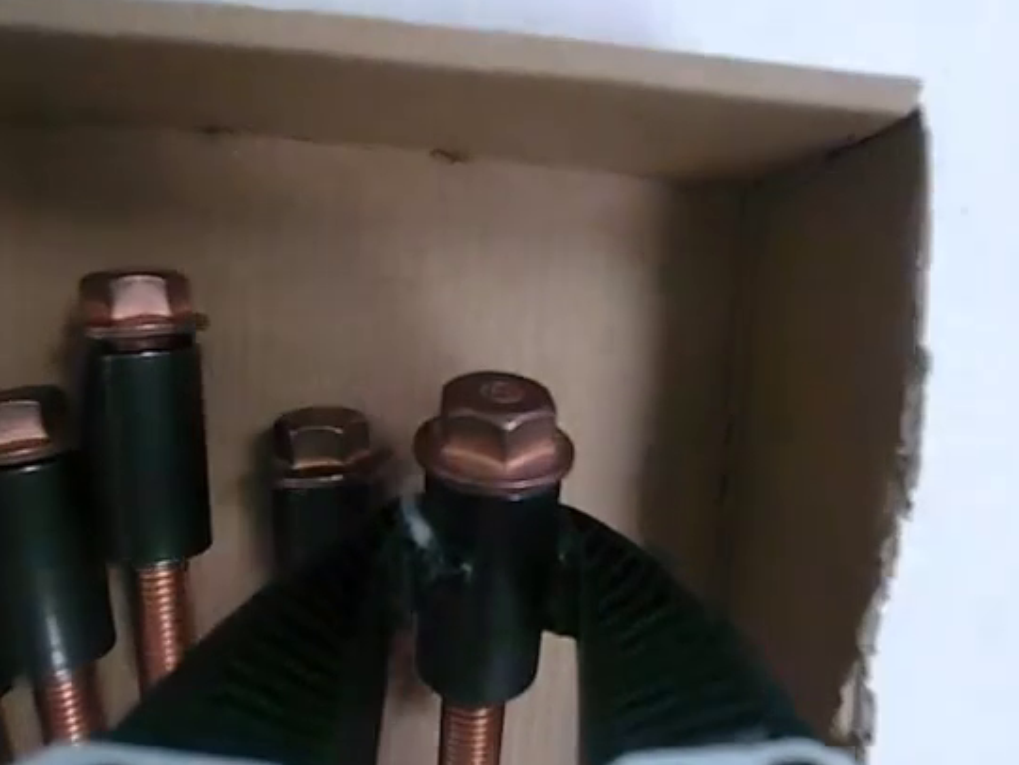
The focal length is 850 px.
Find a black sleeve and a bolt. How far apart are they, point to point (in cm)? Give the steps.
Black sleeve: pixel (481, 609), depth ~ 12.0 cm
Bolt: pixel (494, 430), depth ~ 11.2 cm
Difference in the image plane ~ 2.6 cm
Depth difference = 12.0 - 11.2 = 0.8 cm
Distance = sqrt(difference in the image plane**2 + depth difference**2) = sqrt(2.6**2 + 0.8**2) = 2.7 cm
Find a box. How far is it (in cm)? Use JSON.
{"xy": [419, 100], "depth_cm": 11.9}
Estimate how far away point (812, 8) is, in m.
0.166
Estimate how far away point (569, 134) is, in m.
0.133
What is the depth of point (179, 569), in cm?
14.4
